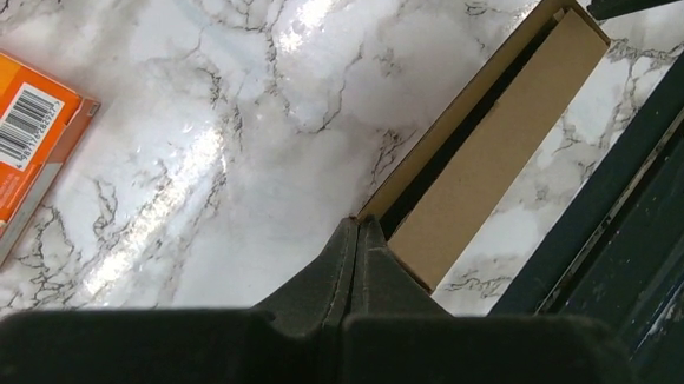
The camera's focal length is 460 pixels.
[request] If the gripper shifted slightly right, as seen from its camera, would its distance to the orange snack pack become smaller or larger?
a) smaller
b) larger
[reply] b)
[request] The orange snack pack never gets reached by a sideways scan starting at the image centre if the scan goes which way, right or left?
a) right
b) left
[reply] a)
